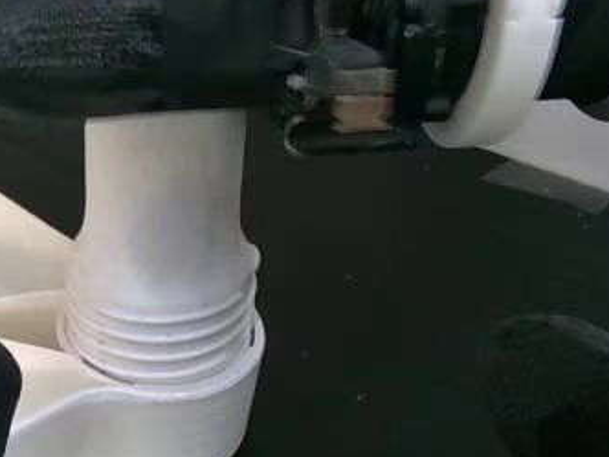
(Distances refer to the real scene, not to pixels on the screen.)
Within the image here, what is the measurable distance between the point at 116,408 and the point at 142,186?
2.46 inches

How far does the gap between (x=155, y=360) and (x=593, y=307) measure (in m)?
0.215

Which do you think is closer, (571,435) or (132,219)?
(571,435)

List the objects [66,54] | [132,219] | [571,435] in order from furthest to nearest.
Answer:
[132,219]
[66,54]
[571,435]

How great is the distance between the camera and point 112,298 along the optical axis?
19.4 cm

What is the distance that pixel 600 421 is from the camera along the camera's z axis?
81 millimetres

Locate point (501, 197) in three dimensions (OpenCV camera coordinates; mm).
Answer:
(103, -16, 422)

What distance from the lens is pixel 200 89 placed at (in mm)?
128

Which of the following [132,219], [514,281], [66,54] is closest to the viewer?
[66,54]

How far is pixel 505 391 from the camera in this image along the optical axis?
10.0 cm

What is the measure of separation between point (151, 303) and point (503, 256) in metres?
0.219

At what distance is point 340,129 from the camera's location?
142 mm

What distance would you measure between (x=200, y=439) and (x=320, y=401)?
0.056 meters

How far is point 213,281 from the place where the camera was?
198 millimetres

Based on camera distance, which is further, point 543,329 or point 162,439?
point 162,439

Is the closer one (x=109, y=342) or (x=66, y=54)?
(x=66, y=54)

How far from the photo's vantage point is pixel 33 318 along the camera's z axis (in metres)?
0.224

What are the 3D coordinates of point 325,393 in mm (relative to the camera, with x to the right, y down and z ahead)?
(7, 56, 260)

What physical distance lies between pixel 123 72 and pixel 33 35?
0.015 metres

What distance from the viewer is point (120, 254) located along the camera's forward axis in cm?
18.9

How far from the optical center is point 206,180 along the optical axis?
0.182m

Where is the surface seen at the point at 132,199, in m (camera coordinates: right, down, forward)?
(-0.042, -0.007, 0.181)
